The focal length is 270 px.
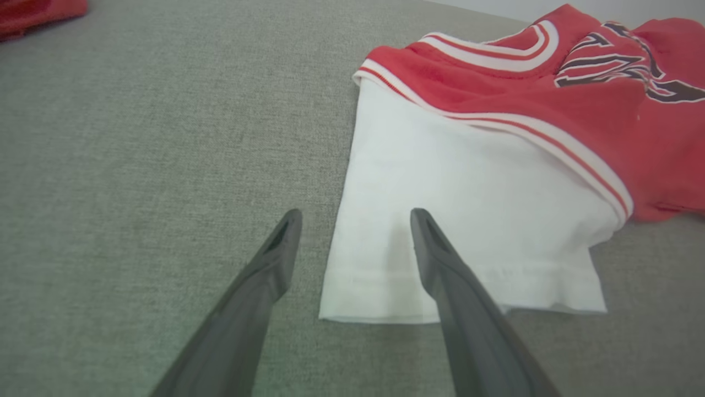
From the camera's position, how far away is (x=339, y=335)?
0.323 feet

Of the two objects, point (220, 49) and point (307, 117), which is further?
point (220, 49)

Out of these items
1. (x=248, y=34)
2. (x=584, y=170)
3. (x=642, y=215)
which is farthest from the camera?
(x=248, y=34)

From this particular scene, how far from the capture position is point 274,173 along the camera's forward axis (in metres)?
0.125

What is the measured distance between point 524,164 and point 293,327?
0.128 metres

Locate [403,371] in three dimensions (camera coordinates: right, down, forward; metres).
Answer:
(0.019, 0.059, 0.096)

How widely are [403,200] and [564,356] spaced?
0.300 feet

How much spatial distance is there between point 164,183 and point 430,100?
142mm

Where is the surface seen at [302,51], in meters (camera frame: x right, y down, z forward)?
(-0.035, -0.110, 0.178)

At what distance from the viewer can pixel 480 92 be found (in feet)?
0.540

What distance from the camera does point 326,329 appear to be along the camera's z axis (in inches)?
3.89

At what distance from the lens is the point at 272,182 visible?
0.404 feet

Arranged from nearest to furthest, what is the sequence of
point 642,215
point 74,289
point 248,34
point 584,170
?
point 74,289 → point 584,170 → point 642,215 → point 248,34

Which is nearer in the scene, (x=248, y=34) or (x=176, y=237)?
(x=176, y=237)

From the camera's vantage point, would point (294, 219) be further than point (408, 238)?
No

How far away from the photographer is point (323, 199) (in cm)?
12.3

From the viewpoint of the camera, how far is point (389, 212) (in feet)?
0.400

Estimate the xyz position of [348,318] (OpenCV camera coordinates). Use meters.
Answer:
(-0.001, 0.041, 0.101)

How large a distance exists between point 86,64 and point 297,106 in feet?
0.417

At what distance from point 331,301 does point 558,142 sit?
0.129 m

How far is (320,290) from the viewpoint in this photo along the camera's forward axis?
0.344ft

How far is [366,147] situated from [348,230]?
45 millimetres

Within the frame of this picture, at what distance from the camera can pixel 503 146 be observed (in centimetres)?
12.9
